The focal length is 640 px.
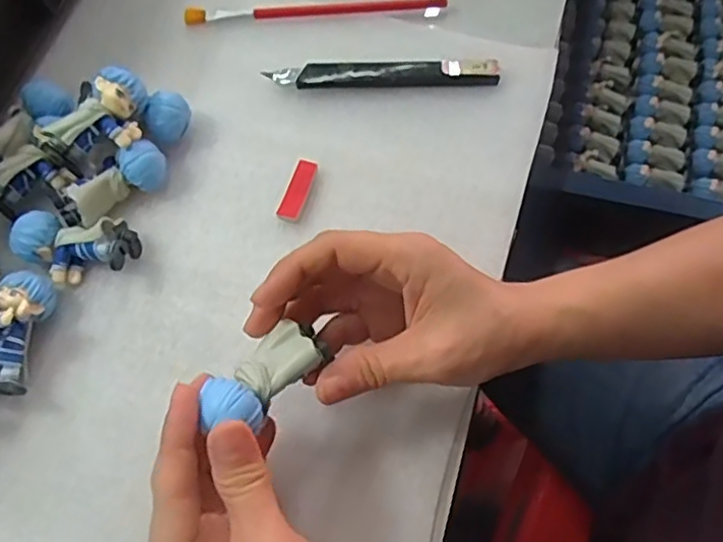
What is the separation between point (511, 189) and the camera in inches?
14.20

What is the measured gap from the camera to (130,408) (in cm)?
32.7

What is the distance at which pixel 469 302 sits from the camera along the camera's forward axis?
0.277 metres

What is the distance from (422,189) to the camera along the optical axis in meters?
0.366

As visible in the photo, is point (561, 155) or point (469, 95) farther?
point (561, 155)

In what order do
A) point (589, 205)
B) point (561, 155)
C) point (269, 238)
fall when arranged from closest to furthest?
point (269, 238) → point (589, 205) → point (561, 155)

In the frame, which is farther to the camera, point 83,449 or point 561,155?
point 561,155

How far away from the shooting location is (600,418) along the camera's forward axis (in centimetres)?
50.6

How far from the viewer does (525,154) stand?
0.366m

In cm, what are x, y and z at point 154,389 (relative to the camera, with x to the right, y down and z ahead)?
(-10.5, 6.0, 33.0)

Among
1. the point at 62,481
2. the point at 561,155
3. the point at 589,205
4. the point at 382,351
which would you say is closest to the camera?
the point at 382,351

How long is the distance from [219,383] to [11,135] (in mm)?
214

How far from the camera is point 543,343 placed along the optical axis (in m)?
0.292

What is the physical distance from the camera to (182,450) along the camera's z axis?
245mm

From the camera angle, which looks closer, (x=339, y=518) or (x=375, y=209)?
(x=339, y=518)

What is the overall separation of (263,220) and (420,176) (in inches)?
3.67

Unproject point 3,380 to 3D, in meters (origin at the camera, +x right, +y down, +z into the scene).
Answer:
(-0.173, 0.053, 0.315)

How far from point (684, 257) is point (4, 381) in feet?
1.101

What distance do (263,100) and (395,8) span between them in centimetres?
10.9

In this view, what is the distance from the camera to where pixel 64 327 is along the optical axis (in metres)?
0.342

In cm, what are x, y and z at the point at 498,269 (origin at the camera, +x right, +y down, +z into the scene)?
(7.5, -0.1, 35.2)

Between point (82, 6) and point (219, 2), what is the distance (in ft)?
0.297

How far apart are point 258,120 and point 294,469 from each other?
20.4 centimetres
